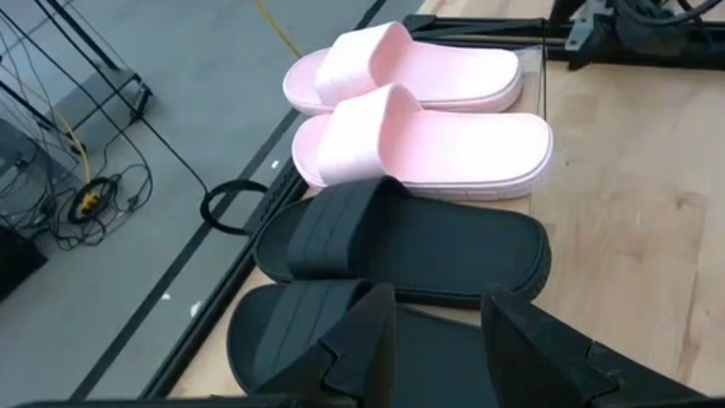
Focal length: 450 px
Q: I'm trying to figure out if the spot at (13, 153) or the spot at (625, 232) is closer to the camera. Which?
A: The spot at (625, 232) is in front.
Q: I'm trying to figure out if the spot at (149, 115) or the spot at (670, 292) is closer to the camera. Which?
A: The spot at (670, 292) is in front.
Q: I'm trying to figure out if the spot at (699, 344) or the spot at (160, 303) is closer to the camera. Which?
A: The spot at (699, 344) is in front.
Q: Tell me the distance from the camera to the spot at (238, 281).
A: Looks like 60.1 centimetres.
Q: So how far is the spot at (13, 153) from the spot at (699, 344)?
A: Roughly 286.2 centimetres in a straight line.
